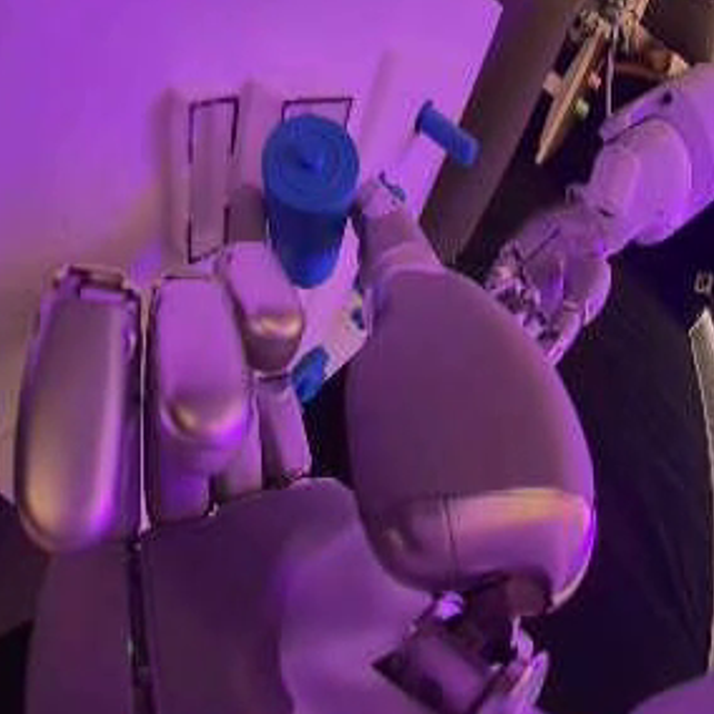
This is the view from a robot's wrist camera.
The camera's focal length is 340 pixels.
How much farther away does pixel (227, 172) sit than pixel (129, 131)? In inches, please. Number only.
1.2
Is pixel (38, 109) out past 0.99 inches from the camera? True or false?
true
is pixel (194, 121) further away than 8 inches from cam
True or false?
false
pixel (607, 433) vs pixel (375, 104), which is further away
pixel (607, 433)
For this image, determine the depth of pixel (360, 84). In inches, please. Number only.
6.0
need distance pixel (360, 84) to pixel (607, 433)
In inches, please. Number only.
58.6
